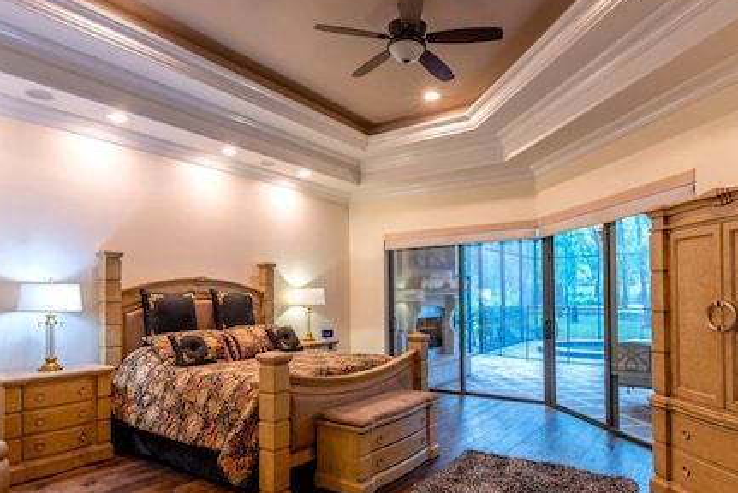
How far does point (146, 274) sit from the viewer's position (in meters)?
4.51

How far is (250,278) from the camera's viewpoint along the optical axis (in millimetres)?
5493

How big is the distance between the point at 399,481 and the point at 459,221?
358cm

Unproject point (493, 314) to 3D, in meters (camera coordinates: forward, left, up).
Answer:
(6.00, -1.57, -0.87)

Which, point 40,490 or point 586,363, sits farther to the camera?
point 586,363

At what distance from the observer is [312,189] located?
21.0 feet

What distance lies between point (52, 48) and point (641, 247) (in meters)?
4.71

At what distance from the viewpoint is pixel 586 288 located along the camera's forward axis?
4.83 metres

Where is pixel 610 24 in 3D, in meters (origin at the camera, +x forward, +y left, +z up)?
(3.23, -1.55, 1.41)

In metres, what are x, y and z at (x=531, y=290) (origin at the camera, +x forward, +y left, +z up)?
(5.60, -1.90, -0.53)

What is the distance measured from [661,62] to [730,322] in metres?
1.75

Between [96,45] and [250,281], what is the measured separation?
9.08 ft

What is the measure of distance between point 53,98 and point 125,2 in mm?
948

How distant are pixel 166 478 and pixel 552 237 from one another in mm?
4339

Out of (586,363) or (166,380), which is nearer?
(166,380)

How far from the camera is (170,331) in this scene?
4.24 meters

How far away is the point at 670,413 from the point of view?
2.87 meters

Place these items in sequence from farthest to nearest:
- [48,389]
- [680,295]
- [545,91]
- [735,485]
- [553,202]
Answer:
[553,202]
[545,91]
[48,389]
[680,295]
[735,485]

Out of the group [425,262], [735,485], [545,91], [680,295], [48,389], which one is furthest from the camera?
[425,262]

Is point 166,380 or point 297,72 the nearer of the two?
point 166,380

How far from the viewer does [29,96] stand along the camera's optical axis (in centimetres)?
367

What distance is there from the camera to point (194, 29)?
369 cm

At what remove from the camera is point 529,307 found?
562cm
